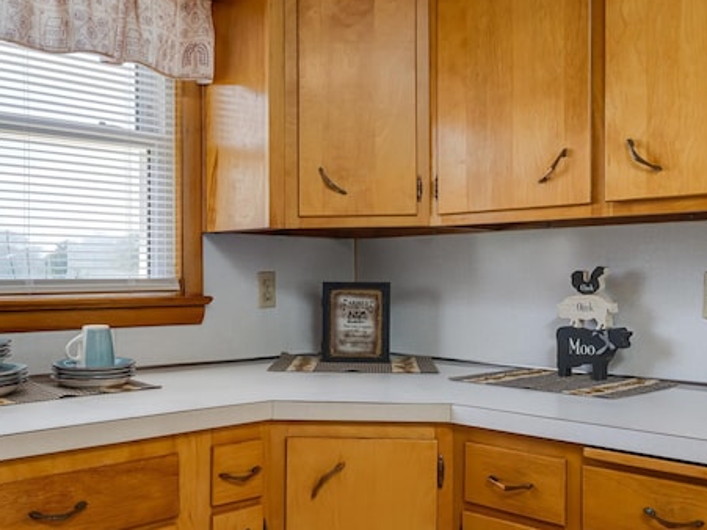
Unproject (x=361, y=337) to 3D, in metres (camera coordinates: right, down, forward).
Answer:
(0.02, 0.22, 2.30)

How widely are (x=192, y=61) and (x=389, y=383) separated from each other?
107 centimetres

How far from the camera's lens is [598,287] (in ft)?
6.62

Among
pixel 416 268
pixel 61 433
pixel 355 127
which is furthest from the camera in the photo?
pixel 416 268

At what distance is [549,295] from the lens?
7.22ft

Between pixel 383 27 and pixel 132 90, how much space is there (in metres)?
0.74

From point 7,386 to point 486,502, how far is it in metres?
1.06

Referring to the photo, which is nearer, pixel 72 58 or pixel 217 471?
pixel 217 471

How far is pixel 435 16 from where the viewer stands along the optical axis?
80.0 inches

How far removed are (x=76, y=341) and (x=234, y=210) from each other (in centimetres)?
57

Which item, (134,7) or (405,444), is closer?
(405,444)

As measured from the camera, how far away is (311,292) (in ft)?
8.57

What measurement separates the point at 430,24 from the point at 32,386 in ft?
4.42

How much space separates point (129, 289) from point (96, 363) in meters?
0.39

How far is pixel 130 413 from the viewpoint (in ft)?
4.95

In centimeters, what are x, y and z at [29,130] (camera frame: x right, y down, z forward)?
(-84, -35, 198)

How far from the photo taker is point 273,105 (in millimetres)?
2077

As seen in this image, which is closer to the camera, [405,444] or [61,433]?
[61,433]

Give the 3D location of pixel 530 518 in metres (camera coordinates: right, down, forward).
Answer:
(0.36, 0.51, 1.55)

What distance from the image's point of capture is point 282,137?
2.09 metres

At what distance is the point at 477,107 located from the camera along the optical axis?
6.39 feet

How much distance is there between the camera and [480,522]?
1.63 metres

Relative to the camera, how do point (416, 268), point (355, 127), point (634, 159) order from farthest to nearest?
point (416, 268) → point (355, 127) → point (634, 159)
